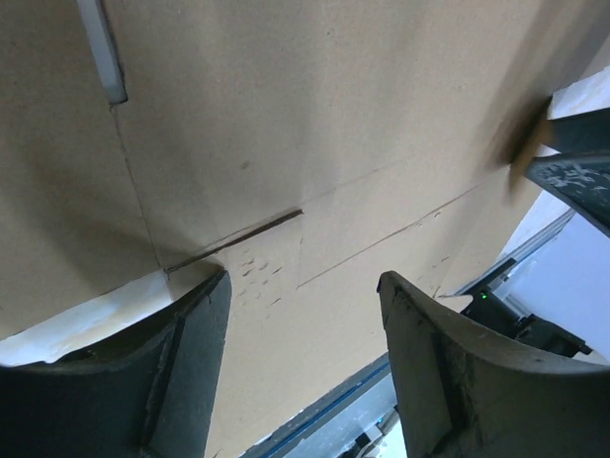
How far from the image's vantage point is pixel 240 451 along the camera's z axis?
350mm

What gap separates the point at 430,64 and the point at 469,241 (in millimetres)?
244

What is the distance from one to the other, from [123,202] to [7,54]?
0.043 metres

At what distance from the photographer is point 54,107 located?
0.080 m

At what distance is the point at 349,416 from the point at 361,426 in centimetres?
20.7

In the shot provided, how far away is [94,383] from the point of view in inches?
2.20

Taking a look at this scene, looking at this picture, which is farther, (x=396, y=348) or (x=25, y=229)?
(x=396, y=348)

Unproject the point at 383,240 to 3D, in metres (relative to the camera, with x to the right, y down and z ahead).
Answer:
(0.046, 0.007, 0.229)

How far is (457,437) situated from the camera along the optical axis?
2.94 inches

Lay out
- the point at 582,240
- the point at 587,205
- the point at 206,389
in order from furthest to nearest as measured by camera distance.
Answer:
the point at 582,240, the point at 587,205, the point at 206,389

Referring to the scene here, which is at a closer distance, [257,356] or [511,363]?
[511,363]

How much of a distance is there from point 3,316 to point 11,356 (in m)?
0.020

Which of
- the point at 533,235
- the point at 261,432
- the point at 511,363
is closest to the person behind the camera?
the point at 511,363

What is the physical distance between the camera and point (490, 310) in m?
0.528

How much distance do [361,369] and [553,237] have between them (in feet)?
1.631

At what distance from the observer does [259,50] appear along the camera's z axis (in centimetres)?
10.0

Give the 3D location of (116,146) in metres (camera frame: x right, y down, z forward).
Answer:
(-0.046, -0.020, 0.094)

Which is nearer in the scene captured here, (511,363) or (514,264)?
(511,363)

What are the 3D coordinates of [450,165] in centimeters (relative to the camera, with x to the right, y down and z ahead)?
(8.3, -3.6, 21.9)

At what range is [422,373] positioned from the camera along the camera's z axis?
96 millimetres

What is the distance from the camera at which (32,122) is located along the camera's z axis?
0.080m

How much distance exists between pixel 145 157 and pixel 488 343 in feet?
0.306

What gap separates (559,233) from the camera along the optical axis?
737mm
